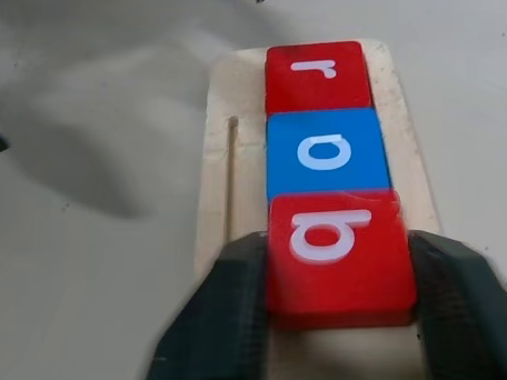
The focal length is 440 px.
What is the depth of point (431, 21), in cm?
15.8
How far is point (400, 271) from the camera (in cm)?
8.8
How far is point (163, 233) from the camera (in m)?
0.119
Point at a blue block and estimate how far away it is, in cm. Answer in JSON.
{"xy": [324, 150], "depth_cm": 11.8}
